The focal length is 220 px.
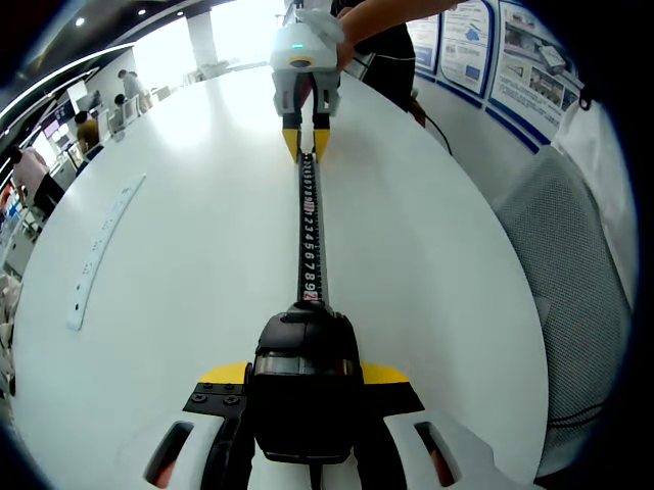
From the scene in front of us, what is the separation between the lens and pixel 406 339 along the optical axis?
15.3 centimetres

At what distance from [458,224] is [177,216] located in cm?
34.8

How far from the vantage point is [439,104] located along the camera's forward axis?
110.5 cm

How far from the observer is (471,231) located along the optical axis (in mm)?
213

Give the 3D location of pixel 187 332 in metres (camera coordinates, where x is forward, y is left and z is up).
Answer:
(0.157, 0.109, -0.063)

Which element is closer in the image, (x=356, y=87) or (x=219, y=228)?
(x=219, y=228)

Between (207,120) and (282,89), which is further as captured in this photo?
(207,120)

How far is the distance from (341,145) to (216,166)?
198 mm

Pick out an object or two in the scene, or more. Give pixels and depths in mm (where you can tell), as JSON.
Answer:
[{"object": "blade", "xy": [309, 224], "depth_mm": 208}, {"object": "grey mesh chair", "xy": [572, 305]}, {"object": "black tape measure case", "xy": [307, 380], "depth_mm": 67}, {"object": "strip", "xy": [100, 250]}]

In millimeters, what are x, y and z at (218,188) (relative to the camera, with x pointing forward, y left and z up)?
(255, 126, 93)

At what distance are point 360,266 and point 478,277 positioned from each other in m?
0.134

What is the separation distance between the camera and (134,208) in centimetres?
25.2

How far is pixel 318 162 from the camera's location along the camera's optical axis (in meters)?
0.266

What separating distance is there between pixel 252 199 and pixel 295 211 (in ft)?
0.187

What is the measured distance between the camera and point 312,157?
0.263 metres

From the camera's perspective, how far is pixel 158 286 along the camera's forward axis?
7.09 inches

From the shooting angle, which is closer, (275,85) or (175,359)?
(175,359)

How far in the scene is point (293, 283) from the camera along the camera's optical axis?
0.596 feet
